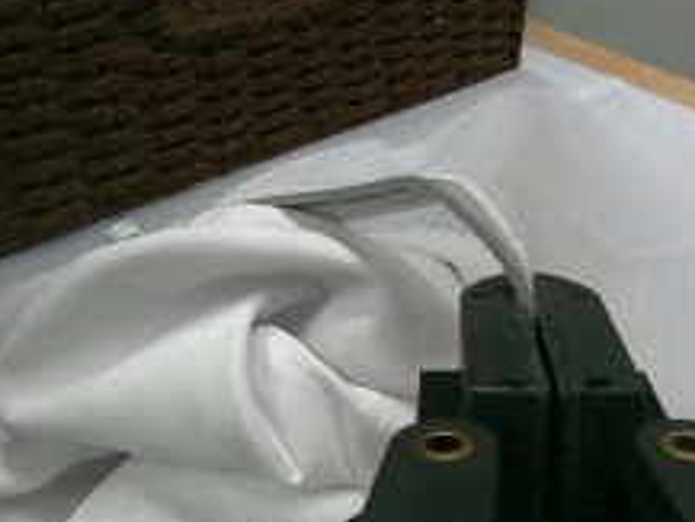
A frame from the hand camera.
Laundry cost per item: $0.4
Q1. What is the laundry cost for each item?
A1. The laundry cost is $0.4 per item.

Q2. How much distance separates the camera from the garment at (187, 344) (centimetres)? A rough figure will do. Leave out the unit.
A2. 10

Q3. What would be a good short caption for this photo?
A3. Gripper pinching the edge of a white cloth

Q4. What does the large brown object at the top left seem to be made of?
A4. It seems to be made of a woven, wicker-like material.

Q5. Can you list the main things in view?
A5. White fabric, brown woven basket, black gripper jaws

